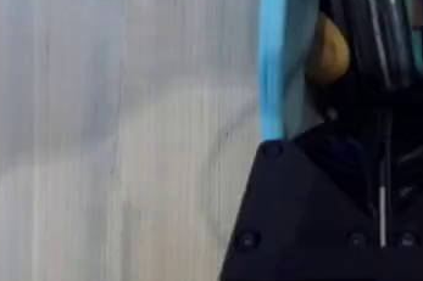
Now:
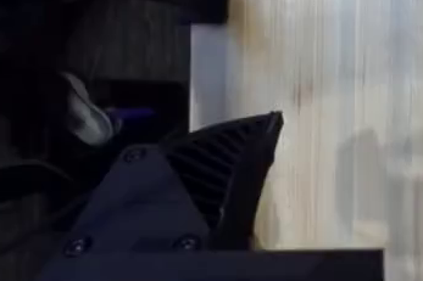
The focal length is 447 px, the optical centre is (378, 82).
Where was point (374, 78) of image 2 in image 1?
[64, 50]
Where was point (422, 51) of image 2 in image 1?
[137, 14]
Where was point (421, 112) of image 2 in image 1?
[134, 106]
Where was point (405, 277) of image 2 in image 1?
out of view
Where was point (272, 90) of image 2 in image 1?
out of view
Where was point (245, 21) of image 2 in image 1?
out of view
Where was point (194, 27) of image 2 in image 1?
out of view
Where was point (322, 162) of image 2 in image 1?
out of view
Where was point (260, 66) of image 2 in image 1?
out of view
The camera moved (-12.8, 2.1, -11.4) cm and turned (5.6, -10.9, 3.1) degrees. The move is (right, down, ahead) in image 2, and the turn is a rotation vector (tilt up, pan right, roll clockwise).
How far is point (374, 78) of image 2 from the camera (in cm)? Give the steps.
In image 1: (64, 50)
Lens distortion: small
Without the rotation = (64, 50) rotated by (-5.6, 10.9, -3.1) degrees = (177, 108)
Shift in x = 177 - 374 = -197 px
Pixels from centre = 177 - 378 = -201 px
Depth = (focal length * move right - pixels from centre * move ahead) / shift = (447 * (-12.8) - (-201) * (-11.4)) / (-197) = (-5721.6 - 2291.4) / (-197) = -8013 / (-197) = 40.7 cm
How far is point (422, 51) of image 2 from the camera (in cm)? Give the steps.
In image 1: (137, 14)
Lens distortion: small
Without the rotation = (137, 14) rotated by (-5.6, 10.9, -3.1) degrees = (237, 72)
Shift in x = 237 - 422 = -185 px
Pixels from centre = 237 - 378 = -141 px
Depth = (focal length * move right - pixels from centre * move ahead) / shift = (447 * (-12.8) - (-141) * (-11.4)) / (-185) = (-5721.6 - 1607.4) / (-185) = -7329 / (-185) = 39.6 cm
